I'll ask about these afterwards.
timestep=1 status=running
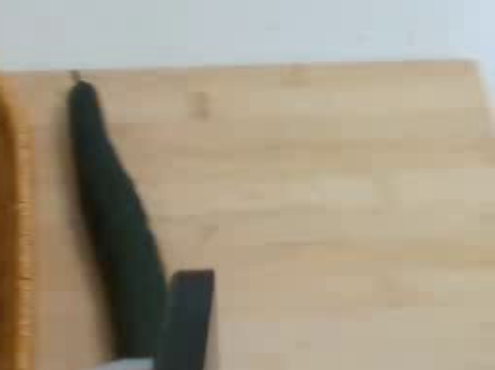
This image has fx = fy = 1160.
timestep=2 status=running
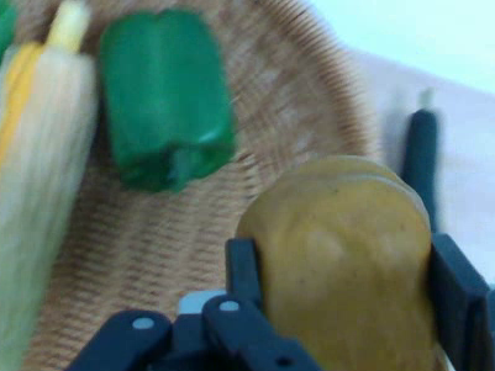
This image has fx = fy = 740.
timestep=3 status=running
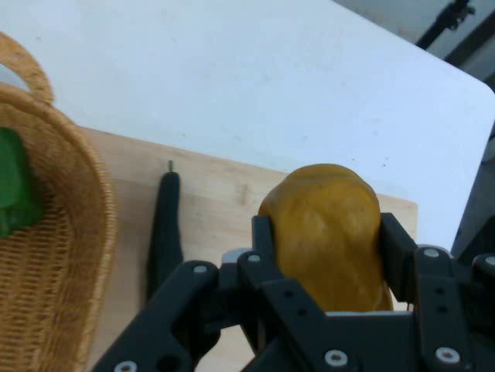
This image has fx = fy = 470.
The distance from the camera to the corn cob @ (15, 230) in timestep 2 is 34.2 cm.
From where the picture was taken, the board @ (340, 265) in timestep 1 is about 66.7 cm away.
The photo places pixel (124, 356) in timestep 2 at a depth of 12.7 cm.
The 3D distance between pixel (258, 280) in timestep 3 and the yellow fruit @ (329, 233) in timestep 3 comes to 5.3 cm.
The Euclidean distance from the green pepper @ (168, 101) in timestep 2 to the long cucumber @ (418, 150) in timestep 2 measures 14.8 cm.
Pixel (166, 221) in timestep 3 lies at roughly 42.9 cm from the camera.
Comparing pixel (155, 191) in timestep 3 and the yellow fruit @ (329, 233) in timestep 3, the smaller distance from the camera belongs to the yellow fruit @ (329, 233) in timestep 3.
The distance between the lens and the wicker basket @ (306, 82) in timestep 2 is 38.8 cm.
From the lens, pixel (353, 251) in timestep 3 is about 17.5 cm away.
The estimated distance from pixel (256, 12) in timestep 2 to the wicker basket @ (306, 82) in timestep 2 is 4.4 cm.
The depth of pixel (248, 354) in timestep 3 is 43.1 cm.
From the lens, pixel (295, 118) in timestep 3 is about 53.4 cm away.
